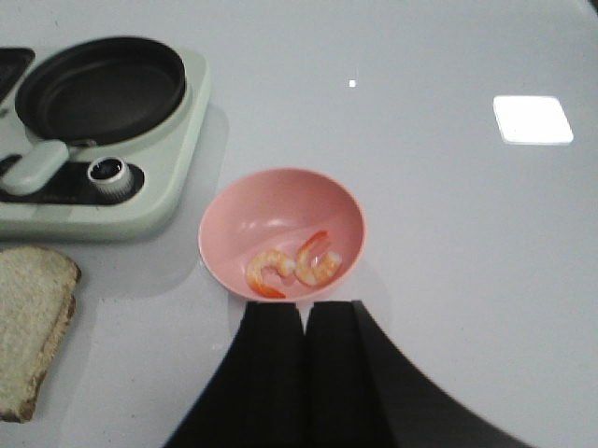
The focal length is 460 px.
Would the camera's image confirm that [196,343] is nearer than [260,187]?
Yes

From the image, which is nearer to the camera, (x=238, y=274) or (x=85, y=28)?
(x=238, y=274)

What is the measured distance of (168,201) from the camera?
1.314 feet

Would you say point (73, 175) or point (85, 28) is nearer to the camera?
point (73, 175)

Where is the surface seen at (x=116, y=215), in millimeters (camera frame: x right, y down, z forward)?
(-149, 2, 384)

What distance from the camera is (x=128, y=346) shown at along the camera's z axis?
0.375 m

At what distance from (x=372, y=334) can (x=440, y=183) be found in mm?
397

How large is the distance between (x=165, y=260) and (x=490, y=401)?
29.0cm

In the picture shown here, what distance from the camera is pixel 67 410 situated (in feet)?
1.137

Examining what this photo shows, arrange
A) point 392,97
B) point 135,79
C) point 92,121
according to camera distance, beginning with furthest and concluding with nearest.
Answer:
1. point 392,97
2. point 135,79
3. point 92,121

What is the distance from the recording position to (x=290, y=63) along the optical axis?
1.977 ft

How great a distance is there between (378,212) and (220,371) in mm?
375

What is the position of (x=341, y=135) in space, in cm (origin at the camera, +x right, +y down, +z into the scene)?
(5.1, -8.7, 51.5)

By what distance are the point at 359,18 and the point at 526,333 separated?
1.597 feet

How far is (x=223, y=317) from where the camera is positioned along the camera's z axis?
38.7cm

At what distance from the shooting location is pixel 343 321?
4.17 inches

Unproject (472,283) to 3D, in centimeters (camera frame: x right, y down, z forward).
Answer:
(15.1, 6.0, 39.8)

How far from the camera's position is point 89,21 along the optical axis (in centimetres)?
68.1

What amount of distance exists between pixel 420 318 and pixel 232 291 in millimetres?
157

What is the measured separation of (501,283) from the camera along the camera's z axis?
1.301ft

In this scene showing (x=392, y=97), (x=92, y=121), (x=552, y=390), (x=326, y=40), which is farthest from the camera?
(x=326, y=40)

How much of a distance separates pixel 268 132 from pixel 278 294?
217 mm

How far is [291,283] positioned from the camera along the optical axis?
392 mm
